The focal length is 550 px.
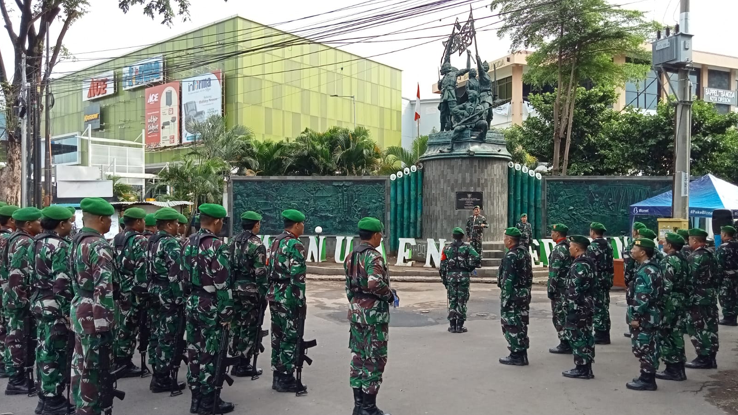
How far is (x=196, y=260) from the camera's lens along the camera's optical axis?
4782mm

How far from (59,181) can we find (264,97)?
62.6 ft

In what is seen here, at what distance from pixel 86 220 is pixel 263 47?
11.0 meters

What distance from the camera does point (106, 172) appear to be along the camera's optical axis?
110 ft

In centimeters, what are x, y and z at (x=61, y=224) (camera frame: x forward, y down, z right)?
(498, 15, -276)

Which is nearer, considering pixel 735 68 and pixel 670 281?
pixel 670 281

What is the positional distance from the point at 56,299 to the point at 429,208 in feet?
38.6

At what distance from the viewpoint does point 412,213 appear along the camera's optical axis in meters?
15.9

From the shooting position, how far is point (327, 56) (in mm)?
41068

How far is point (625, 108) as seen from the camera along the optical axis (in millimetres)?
23154

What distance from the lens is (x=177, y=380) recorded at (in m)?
5.55

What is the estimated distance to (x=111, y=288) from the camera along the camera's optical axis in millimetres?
4200

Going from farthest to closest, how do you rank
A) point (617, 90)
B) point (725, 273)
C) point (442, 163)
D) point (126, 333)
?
point (617, 90) → point (442, 163) → point (725, 273) → point (126, 333)

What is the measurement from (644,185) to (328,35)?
960cm

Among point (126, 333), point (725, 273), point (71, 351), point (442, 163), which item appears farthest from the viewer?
point (442, 163)

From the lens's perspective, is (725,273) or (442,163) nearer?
(725,273)

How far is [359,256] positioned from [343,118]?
127 ft

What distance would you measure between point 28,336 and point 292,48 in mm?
34682

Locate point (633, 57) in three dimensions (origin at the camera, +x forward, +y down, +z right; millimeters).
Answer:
(21483, -5834, 10267)

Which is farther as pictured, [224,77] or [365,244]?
[224,77]

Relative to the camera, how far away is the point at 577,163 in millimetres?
22794

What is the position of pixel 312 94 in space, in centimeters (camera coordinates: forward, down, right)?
(4016, -819, -413)

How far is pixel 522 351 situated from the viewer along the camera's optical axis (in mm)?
6471
